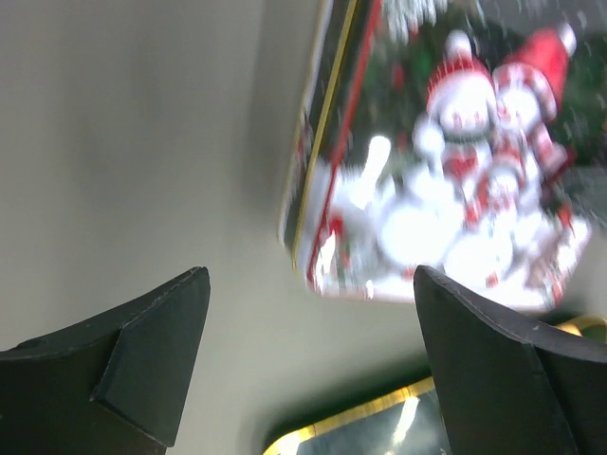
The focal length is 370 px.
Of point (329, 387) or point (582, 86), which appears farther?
point (329, 387)

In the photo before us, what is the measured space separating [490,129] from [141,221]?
18.1cm

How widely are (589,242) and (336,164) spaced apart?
0.268 metres

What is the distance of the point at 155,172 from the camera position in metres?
0.193

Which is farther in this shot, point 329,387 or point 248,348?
point 329,387

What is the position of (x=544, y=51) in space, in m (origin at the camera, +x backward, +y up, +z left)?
(-0.163, 0.079, -0.105)

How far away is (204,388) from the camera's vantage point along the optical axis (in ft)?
0.781

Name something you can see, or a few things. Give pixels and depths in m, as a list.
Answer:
- lid (446, 190): 0.175 m

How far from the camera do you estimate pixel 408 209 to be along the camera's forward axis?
172mm

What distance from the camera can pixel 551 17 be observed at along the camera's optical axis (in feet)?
0.520

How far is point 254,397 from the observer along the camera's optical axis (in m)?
0.252

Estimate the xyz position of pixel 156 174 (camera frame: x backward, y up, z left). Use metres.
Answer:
(-0.194, 0.028, 0.080)

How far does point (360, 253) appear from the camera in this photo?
6.86 inches

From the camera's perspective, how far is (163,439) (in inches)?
4.15

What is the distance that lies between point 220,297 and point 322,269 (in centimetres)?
8.2

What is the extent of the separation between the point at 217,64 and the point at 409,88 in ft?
0.320

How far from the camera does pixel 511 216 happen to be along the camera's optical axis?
0.628ft

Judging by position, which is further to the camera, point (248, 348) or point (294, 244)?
point (248, 348)
